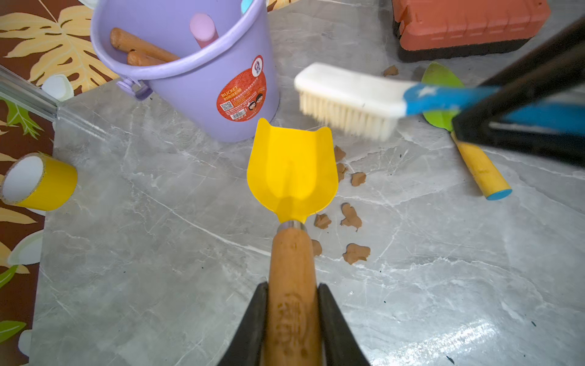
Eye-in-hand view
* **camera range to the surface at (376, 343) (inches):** 9.7
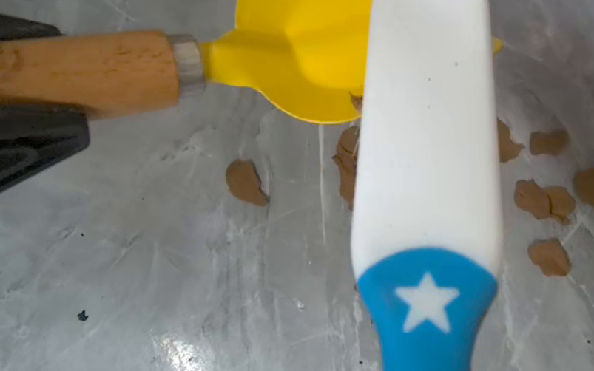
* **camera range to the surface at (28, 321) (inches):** 13.2
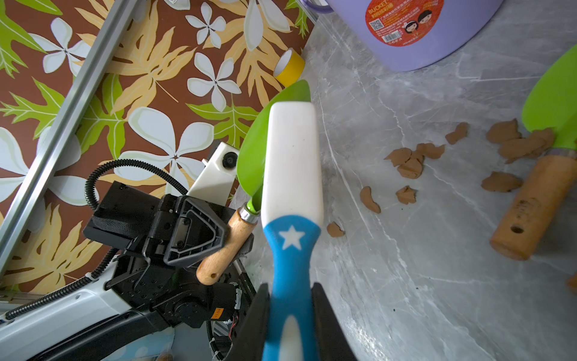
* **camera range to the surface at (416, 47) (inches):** 10.2
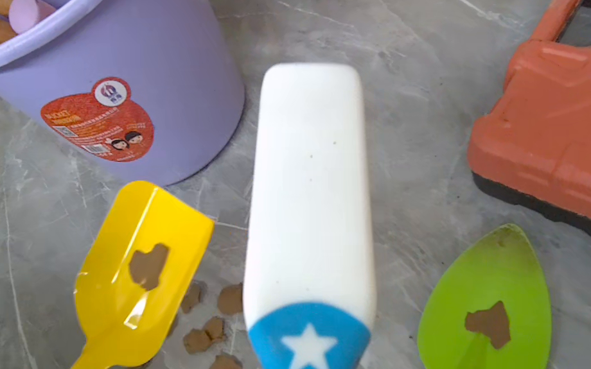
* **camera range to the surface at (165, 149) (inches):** 14.6
